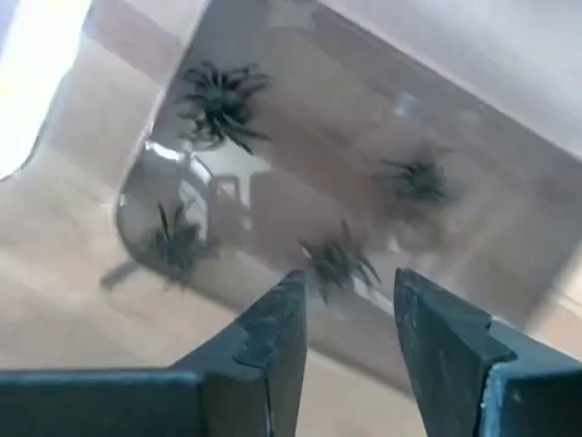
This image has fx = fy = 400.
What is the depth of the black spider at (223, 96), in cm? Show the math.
Actual size ≈ 2.6 cm
Opposite edges: (221, 141), (225, 70)
Apparent size = √((225 - 221)² + (141 - 70)²) = 71 px
Depth = focal length · actual size / apparent size = 400 · 2.6 / 71 = 14.6 cm
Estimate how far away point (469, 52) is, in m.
0.147
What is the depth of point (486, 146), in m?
0.154
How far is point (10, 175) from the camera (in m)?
0.151
